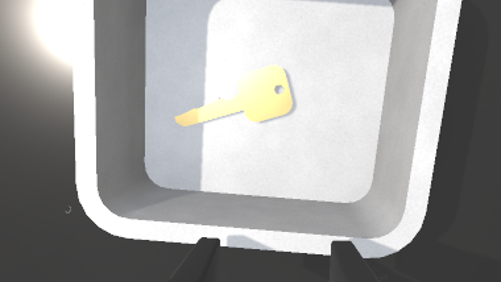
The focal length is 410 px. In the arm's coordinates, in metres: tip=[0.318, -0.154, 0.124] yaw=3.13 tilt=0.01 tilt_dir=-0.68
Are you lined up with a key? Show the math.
Key: at (248, 99)
Spot straight below the gripper: (276, 212)
Offset right in the picture ≈ -0.013 m
Offset up in the picture ≈ 0.051 m
Picture right, in the arm's axes = (cos(yaw), sin(yaw)) = (cos(3.13), sin(3.13)) = (-1.000, 0.012)
Picture up, in the arm's axes = (-sin(yaw), cos(yaw)) = (-0.012, -1.000)
Move = offset right × picture right + offset up × picture up = -0.013 × (-1.000, 0.012) + 0.051 × (-0.012, -1.000) = (0.012, -0.051) m
Target = tip + move = (0.318, -0.154) + (0.012, -0.051) = (0.330, -0.205) m
Distance to move = √(0.012² + (-0.051)²) = 0.052 m
Lined up (within 0.02 m)? 0.052 ≥ 0.02, so no
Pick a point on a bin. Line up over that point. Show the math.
Bin: at (232, 17)
Spot straight below the gripper: (276, 212)
Offset right in the picture ≈ -0.020 m
Offset up in the picture ≈ 0.085 m
Picture right, in the arm's axes = (cos(yaw), sin(yaw)) = (cos(3.13), sin(3.13)) = (-1.000, 0.012)
Picture up, in the arm's axes = (-sin(yaw), cos(yaw)) = (-0.012, -1.000)
Move = offset right × picture right + offset up × picture up = -0.020 × (-1.000, 0.012) + 0.085 × (-0.012, -1.000) = (0.019, -0.085) m
Target = tip + move = (0.318, -0.154) + (0.019, -0.085) = (0.337, -0.239) m
Distance to move = √(0.019² + (-0.085)²) = 0.087 m
Lined up before moving (within 0.02 m)? 0.087 ≥ 0.02, so no
